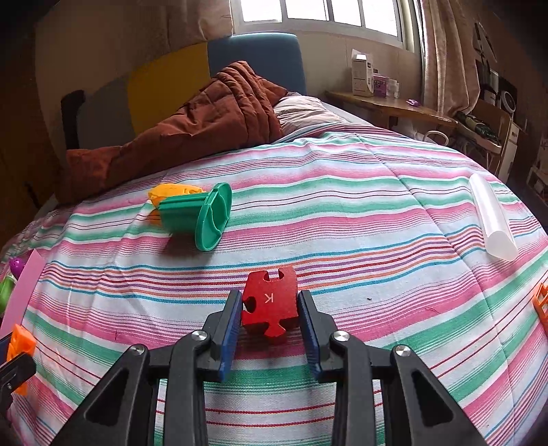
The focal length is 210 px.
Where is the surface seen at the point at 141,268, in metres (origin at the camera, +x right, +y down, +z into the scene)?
(-0.112, 0.025, 0.160)

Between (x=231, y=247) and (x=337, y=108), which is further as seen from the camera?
(x=337, y=108)

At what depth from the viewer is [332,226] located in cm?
17.5

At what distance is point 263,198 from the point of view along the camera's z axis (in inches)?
8.44

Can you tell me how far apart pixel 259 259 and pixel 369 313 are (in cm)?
8.8

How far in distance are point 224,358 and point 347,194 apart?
192 mm

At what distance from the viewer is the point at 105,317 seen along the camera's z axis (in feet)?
0.404

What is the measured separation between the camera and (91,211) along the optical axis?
9.81 inches

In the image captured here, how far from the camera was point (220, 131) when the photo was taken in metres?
0.306

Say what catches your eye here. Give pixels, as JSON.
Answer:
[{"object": "clear plastic tube", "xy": [492, 220]}]

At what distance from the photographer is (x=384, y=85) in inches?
29.74

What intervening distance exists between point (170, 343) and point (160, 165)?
28.9cm

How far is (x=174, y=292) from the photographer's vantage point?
14.3 centimetres

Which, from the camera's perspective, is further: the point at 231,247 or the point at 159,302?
the point at 231,247

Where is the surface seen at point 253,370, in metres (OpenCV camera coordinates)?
(-0.008, 0.071, 0.099)

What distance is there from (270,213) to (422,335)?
16.1 centimetres

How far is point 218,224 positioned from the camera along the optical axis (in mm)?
179

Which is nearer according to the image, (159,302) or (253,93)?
(159,302)
